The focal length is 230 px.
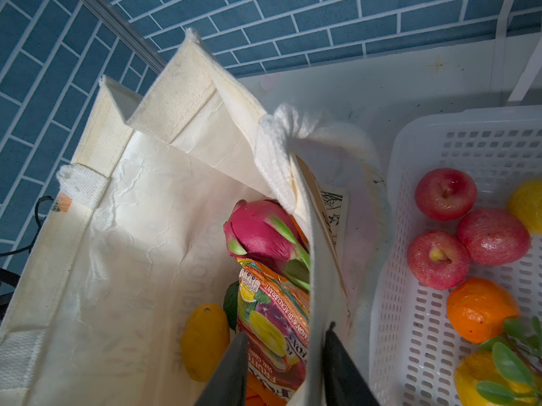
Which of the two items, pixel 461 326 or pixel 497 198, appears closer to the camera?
pixel 461 326

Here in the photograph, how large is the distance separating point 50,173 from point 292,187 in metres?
0.683

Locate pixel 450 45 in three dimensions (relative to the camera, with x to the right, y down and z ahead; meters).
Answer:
(0.311, -0.256, 0.394)

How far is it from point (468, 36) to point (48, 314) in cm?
66.4

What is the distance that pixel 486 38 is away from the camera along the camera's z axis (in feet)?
1.207

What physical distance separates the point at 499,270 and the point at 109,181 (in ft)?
1.423

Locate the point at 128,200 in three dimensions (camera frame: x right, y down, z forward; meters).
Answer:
(-0.140, -0.002, 0.233)

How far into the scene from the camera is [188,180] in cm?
26.0

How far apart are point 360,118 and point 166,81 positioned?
0.368m

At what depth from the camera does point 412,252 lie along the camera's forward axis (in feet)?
0.870

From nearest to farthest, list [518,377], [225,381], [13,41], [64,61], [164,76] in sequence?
[225,381]
[164,76]
[518,377]
[13,41]
[64,61]

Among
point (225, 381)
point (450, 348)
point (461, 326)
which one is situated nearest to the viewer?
point (225, 381)

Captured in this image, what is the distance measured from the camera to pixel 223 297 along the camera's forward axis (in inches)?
12.86

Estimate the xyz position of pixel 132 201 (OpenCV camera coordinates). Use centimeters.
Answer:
(-13.8, -0.1, 23.4)

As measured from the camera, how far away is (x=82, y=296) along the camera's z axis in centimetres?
21.7

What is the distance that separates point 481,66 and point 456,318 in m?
0.361

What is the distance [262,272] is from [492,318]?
224 mm

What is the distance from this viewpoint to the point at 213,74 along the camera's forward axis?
129 millimetres

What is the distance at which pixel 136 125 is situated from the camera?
151mm

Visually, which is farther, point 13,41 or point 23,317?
point 13,41

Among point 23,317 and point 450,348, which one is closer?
point 23,317

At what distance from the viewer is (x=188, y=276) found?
294 mm

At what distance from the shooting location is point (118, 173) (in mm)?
220
